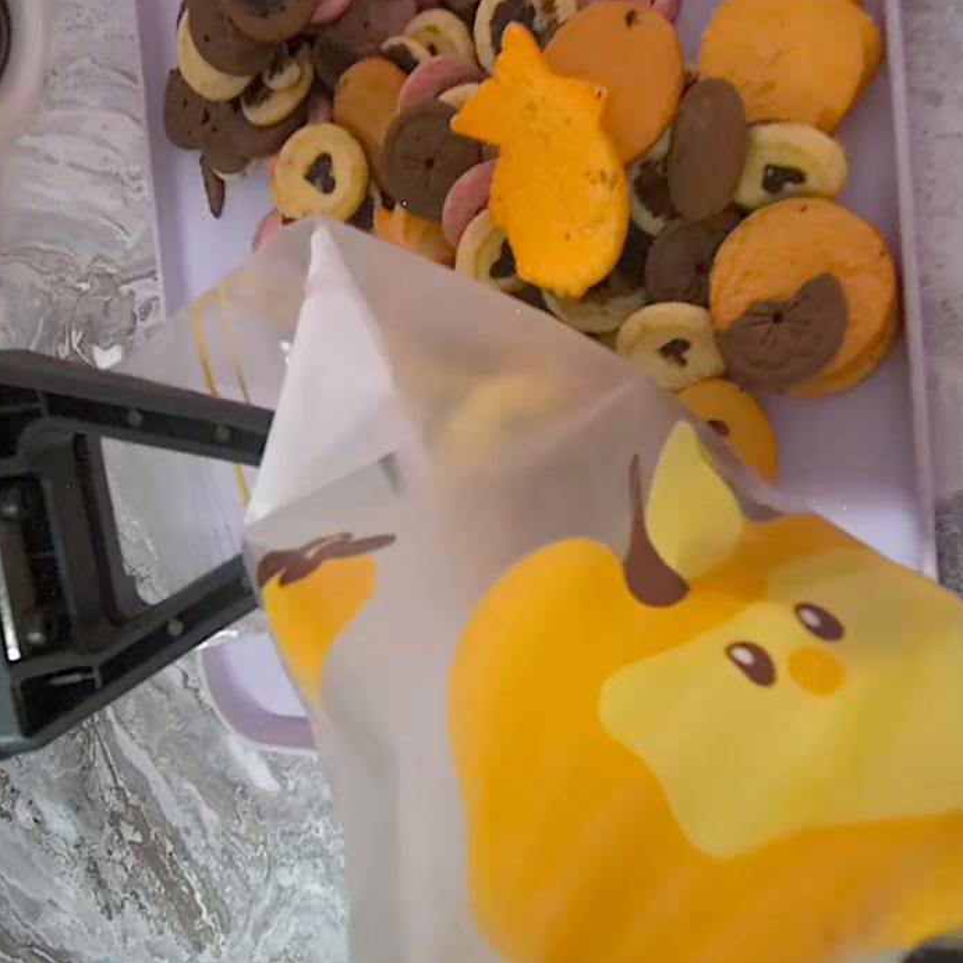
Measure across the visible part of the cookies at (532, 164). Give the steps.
True size ~ 3.1 cm
Edge pixels: (492, 181), (606, 133)
Size in pixels = sqrt((606 - 492)**2 + (181 - 133)**2) = 124 px
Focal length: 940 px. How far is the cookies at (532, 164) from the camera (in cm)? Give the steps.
Depth = focal length * true size / size in pixels = 940 * 3.1 / 124 = 23.5 cm
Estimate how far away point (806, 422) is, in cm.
24.9
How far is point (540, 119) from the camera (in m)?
0.237
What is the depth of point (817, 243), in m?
0.228
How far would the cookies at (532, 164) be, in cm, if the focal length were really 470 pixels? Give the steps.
Depth = focal length * true size / size in pixels = 470 * 3.1 / 124 = 11.8 cm
